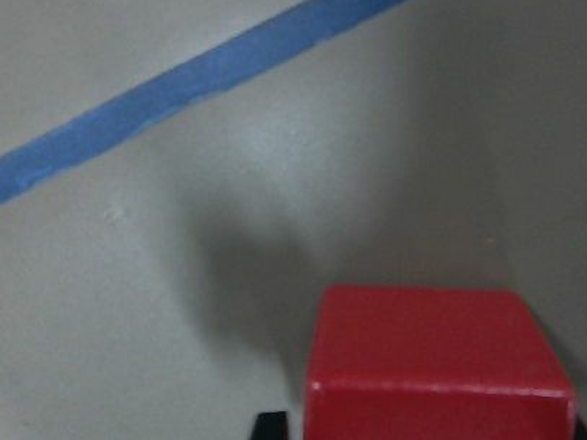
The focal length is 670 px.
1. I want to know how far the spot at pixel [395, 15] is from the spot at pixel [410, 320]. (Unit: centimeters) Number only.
6.9
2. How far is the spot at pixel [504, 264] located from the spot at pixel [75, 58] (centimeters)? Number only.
11.3
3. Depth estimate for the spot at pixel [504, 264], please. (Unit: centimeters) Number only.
16.1
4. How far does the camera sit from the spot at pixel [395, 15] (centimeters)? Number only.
14.9
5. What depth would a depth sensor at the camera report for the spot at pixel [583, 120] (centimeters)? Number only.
15.0
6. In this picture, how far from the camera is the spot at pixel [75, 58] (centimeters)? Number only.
15.9
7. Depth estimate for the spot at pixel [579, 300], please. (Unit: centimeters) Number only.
16.1
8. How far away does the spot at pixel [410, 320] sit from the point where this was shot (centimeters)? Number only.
14.7
